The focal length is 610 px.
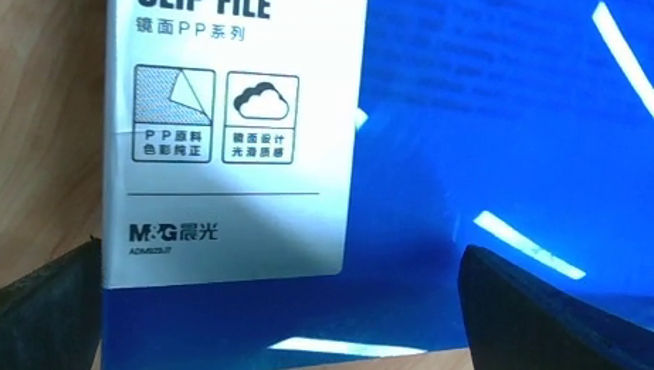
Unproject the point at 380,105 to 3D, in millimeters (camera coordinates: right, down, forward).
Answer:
(12, -17, 135)

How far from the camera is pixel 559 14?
153mm

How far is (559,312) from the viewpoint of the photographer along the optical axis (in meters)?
0.104

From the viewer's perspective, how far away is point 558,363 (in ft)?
0.328

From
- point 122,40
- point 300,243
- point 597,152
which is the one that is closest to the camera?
point 122,40

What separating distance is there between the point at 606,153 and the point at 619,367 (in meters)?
0.096

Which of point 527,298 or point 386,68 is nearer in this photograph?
point 527,298

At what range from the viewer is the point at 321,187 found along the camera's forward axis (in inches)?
5.19

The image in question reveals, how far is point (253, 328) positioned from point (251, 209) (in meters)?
0.027

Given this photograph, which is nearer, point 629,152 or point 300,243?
point 300,243

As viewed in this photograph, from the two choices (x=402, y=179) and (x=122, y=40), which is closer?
(x=122, y=40)

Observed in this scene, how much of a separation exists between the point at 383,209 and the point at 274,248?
0.027m

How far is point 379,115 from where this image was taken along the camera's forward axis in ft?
0.445

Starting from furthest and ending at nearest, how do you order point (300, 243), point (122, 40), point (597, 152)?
point (597, 152) → point (300, 243) → point (122, 40)

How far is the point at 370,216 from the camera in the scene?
139 millimetres

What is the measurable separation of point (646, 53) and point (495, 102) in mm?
50

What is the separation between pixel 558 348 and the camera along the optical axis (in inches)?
3.93

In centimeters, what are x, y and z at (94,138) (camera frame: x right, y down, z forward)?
(-5.9, -1.2, 15.3)

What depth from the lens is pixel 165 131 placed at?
11.4 centimetres

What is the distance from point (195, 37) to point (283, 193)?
0.036 meters

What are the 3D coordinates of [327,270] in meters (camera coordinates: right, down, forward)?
(0.000, 0.019, 0.137)

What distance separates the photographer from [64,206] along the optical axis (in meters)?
0.153

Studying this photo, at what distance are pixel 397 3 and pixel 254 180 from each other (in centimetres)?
4.9
